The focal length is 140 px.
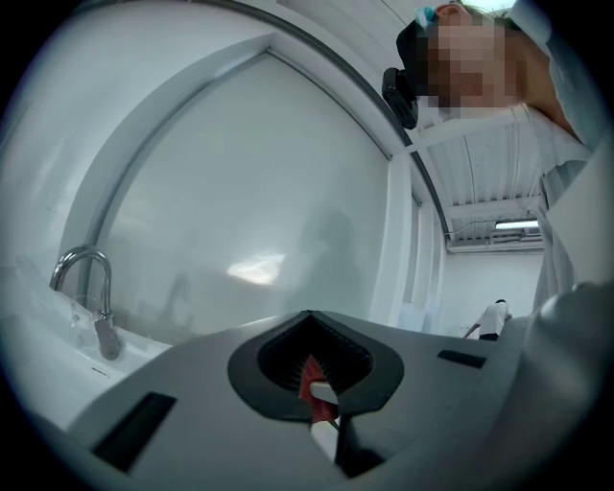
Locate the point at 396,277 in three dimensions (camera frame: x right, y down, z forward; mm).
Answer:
(690, 270, 1015)

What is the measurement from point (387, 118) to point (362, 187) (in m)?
0.952

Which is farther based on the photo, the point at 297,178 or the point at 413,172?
the point at 413,172

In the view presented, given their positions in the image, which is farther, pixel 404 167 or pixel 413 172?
pixel 413 172

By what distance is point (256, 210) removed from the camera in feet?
1.892

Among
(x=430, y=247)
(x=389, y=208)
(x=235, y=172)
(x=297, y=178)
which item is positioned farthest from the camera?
(x=430, y=247)

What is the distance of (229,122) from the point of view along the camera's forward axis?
503 mm

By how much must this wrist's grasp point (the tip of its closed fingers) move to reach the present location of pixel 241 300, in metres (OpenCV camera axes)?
(-0.272, 0.172, 0.405)

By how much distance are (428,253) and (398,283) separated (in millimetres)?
1219

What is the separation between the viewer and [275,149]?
2.093ft

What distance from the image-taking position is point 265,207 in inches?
23.57

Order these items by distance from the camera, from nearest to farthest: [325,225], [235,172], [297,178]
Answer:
[235,172] → [297,178] → [325,225]

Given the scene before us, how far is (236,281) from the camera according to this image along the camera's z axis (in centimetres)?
51.1

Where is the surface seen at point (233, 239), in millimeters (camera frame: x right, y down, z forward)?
(-288, -16, 518)

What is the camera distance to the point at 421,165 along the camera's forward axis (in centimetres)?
155.6

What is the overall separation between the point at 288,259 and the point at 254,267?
0.510 ft

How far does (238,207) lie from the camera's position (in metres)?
0.533

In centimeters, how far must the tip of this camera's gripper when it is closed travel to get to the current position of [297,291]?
58.3

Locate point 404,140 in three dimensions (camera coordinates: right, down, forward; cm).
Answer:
(112.5, -121.3, 130.0)

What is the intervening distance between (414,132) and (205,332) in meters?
2.260

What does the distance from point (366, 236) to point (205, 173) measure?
1.028 metres

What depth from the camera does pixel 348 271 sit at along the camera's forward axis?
884mm

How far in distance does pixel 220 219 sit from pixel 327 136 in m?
0.877

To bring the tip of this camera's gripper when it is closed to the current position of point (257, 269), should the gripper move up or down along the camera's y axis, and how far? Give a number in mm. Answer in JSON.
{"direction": "down", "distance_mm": 55}

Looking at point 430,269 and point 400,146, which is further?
point 430,269

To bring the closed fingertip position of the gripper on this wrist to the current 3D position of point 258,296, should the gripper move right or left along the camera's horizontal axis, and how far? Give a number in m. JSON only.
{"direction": "left", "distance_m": 0.214}

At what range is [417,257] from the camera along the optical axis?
1.780 meters
